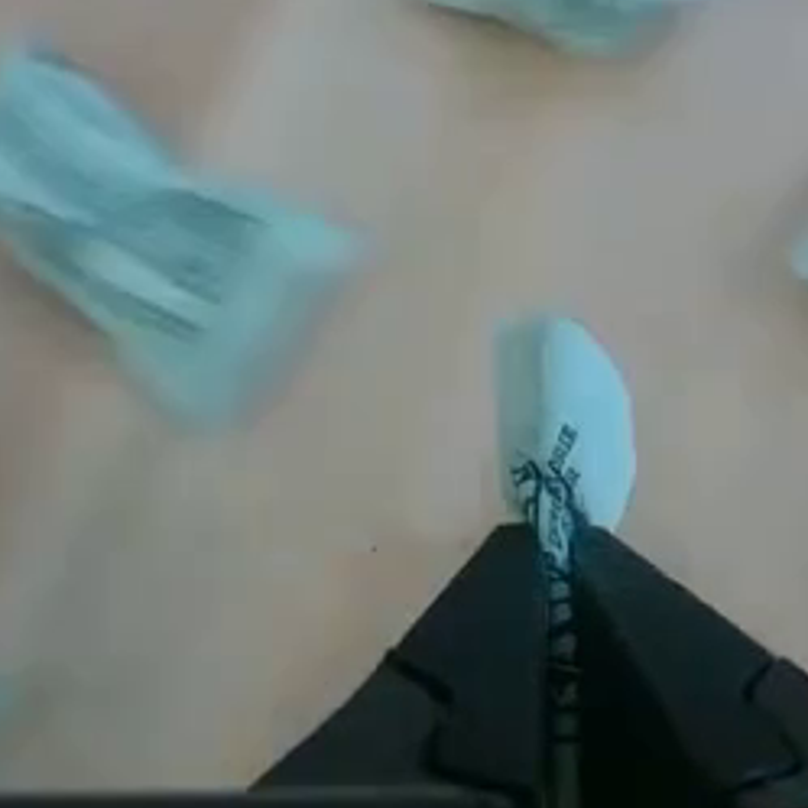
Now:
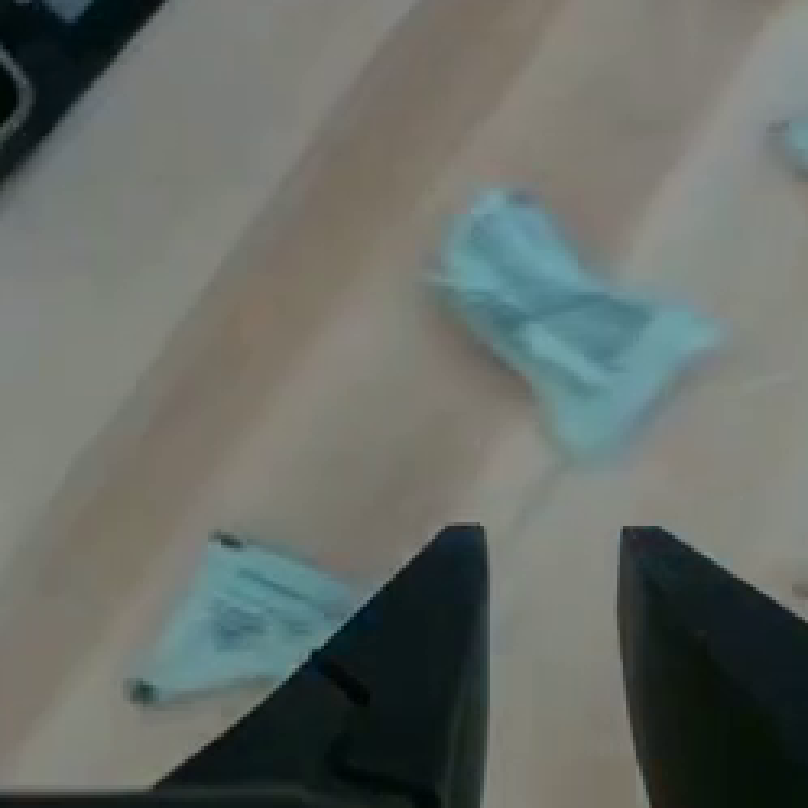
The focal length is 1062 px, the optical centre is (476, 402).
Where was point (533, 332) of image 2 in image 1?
[97, 252]
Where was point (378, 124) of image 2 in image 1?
out of view
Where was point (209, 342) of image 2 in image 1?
out of view
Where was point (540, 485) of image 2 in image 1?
[133, 465]
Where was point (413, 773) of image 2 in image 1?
on the gripper
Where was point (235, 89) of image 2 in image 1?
out of view
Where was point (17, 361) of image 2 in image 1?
out of view
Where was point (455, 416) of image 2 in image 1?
[2, 381]
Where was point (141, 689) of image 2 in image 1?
out of view
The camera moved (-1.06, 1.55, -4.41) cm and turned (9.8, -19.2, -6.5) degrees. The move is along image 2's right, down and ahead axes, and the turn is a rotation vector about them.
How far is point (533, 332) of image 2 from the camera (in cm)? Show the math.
Match in image 1: (97, 252)
Lens distortion: small
With the camera's turn undone = (97, 252) rotated by (-9.8, 19.2, 6.5) degrees = (478, 420)
Parallax in y = 420 − 332 = 88 px
Pixels from centre = 420 − 402 = 18 px
Depth = (focal length × move down − pixels from centre × move ahead) / parallax = (1062 × 1.55 − 18 × (-4.41)) / 88 = (1646.1 − (-79.38)) / 88 = 1725.48 / 88 = 19.6 cm
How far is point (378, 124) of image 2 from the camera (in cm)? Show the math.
Match in image 1: out of view, so can't triangulate
Depth ≈ 23.4 cm
